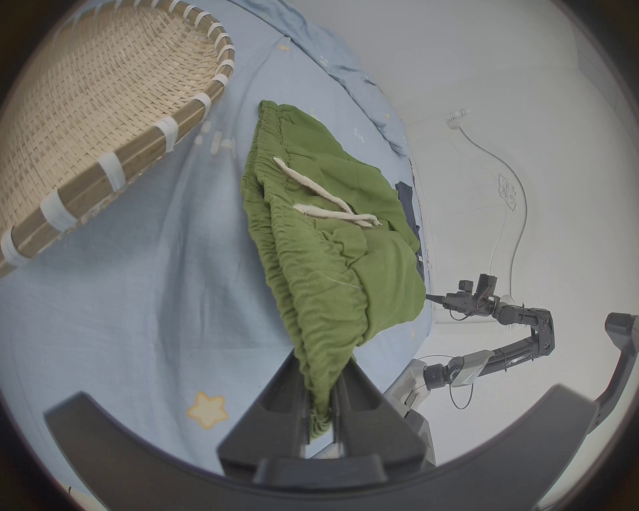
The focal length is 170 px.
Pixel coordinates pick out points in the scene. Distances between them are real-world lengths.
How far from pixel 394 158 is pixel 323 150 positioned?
659 millimetres

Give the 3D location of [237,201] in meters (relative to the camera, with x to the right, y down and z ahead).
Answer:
(-0.078, -0.051, 0.149)

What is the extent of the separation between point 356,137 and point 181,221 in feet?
1.515

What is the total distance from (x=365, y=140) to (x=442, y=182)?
2.548 ft

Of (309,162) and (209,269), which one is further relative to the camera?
(309,162)

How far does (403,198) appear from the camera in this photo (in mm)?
611

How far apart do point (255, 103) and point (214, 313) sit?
254 mm

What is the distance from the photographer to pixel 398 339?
1.351 ft

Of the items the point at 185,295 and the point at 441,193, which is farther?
the point at 441,193

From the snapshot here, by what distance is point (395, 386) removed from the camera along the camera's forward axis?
0.370m

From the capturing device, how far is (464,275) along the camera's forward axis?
0.759 metres

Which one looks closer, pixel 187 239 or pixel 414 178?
pixel 187 239

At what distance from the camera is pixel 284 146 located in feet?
0.561

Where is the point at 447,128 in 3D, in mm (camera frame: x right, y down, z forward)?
(904, -906, 869)

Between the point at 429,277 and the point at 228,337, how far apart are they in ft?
3.330

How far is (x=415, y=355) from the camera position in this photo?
57.1 cm

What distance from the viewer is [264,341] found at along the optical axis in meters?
0.151

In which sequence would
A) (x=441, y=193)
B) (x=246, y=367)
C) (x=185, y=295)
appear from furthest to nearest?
(x=441, y=193) > (x=246, y=367) > (x=185, y=295)

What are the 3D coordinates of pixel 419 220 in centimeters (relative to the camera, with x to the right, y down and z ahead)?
(57.5, -20.7, 90.1)

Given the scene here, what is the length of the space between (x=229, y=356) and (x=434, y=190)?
4.069ft

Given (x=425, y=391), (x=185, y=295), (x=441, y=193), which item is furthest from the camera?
(x=441, y=193)

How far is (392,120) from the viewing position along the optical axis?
62.6 cm

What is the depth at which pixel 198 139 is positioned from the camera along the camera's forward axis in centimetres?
11.8
